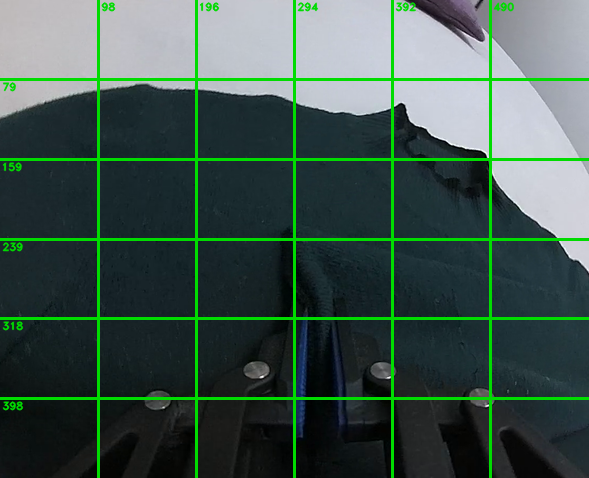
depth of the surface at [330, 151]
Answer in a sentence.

The distance from the camera to the surface at [330, 151] is 6.5 in.

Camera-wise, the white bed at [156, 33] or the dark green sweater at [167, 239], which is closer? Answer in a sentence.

Comparing the white bed at [156, 33] with the dark green sweater at [167, 239], the nearer to the camera is the dark green sweater.

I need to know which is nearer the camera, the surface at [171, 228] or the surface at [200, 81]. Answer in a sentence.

Of the surface at [171, 228] and the surface at [200, 81], the one in front from the camera's view is the surface at [171, 228].

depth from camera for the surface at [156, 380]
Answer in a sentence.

From the lens, the surface at [156, 380] is about 3.4 in away.

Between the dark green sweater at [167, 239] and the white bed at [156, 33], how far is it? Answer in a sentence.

The Euclidean distance from the white bed at [156, 33] to the dark green sweater at [167, 239] measures 6.0 in.

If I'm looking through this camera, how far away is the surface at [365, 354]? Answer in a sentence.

The distance from the camera to the surface at [365, 354] is 3.4 in.

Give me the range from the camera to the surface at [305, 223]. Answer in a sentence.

The distance between the lens and the surface at [305, 223] is 5.4 in.

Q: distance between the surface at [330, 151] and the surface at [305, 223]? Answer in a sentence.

The Euclidean distance from the surface at [330, 151] to the surface at [305, 223] measures 2.0 in.

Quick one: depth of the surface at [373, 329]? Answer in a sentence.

The surface at [373, 329] is at a depth of 4.9 in.

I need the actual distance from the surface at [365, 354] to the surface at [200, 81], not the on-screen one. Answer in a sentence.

Between the surface at [365, 354] and the surface at [200, 81], the distance is 6.3 in.

